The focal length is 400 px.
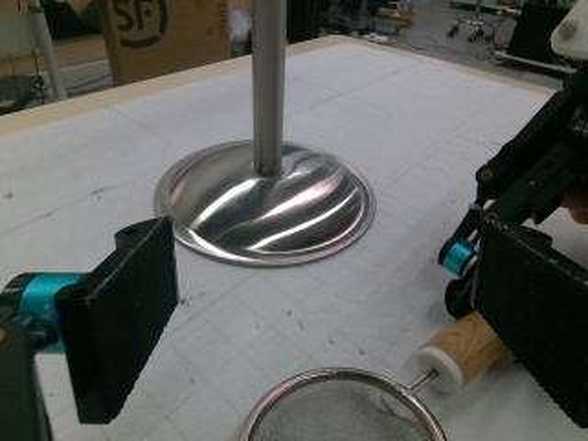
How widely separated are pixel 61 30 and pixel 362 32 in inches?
83.95

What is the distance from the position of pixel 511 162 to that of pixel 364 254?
0.090 metres

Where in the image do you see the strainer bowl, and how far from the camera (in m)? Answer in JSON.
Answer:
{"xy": [342, 414], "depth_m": 0.159}

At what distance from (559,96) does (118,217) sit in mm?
243

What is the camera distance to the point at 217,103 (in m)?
0.397

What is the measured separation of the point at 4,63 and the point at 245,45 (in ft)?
4.182

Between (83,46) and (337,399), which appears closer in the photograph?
(337,399)

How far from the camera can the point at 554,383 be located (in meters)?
0.075

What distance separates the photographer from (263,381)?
167 millimetres

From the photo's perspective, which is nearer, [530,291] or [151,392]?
[530,291]

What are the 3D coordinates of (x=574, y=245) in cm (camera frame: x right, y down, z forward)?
(17.9, 1.6, 25.6)

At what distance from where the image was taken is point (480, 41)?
3224 millimetres

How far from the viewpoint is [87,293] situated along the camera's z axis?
6.6cm

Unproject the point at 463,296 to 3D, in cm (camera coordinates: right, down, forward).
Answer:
(7.8, 3.5, 18.5)

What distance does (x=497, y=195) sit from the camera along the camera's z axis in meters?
0.195

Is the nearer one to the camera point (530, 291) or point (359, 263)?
point (530, 291)

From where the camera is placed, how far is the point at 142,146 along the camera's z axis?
1.047 feet

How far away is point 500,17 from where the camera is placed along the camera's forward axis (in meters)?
3.081
